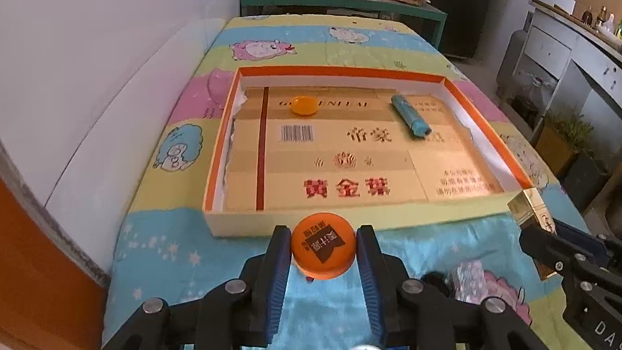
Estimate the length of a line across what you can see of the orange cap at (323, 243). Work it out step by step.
Physical size ≈ 3.0 cm
Endpoints: (323, 212), (323, 279)
Size in the image = 279 - 212 = 67 px
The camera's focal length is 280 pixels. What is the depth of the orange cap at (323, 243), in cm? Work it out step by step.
Distance from the camera = focal length * physical size / size in the image = 280 * 3.0 / 67 = 12.5 cm
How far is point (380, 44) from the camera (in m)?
0.54
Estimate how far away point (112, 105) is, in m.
0.19
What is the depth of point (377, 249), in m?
0.10
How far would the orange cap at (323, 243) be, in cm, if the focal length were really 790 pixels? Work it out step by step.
Distance from the camera = focal length * physical size / size in the image = 790 * 3.0 / 67 = 35.4 cm
